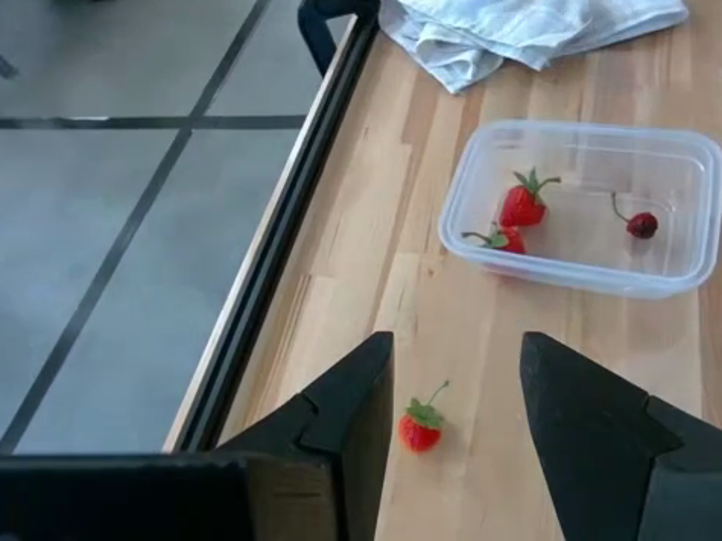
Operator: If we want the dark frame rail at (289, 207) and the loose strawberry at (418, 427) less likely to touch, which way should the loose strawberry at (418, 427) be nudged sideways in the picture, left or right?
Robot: Right
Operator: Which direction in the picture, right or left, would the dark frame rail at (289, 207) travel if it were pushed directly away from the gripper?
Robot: Left
